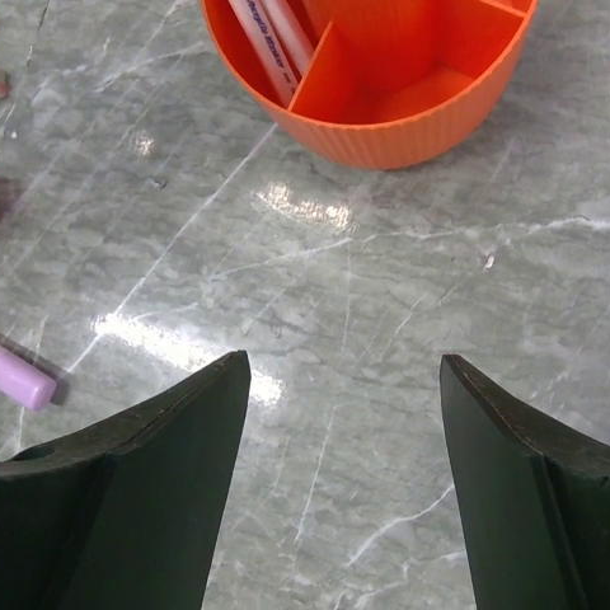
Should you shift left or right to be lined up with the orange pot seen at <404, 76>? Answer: right
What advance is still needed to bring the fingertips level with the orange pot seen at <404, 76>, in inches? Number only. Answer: 6.8
